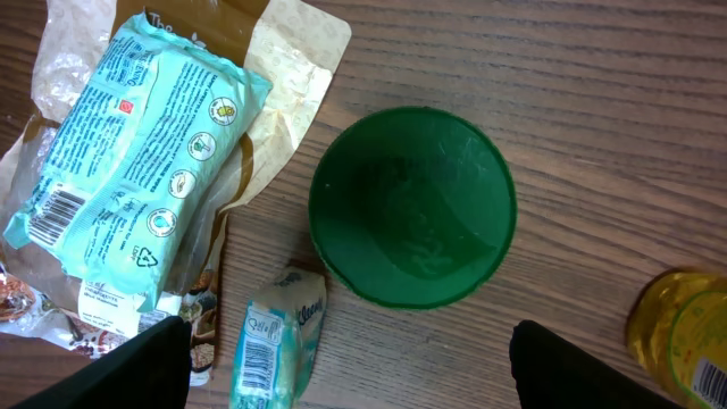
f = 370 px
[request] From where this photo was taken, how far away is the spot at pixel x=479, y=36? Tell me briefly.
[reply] Close to 0.18 metres.
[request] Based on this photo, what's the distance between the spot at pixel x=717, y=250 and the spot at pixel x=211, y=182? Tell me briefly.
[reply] About 0.26 metres, straight-line.
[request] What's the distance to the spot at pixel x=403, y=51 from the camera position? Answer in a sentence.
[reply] It's roughly 0.19 metres from the lens.
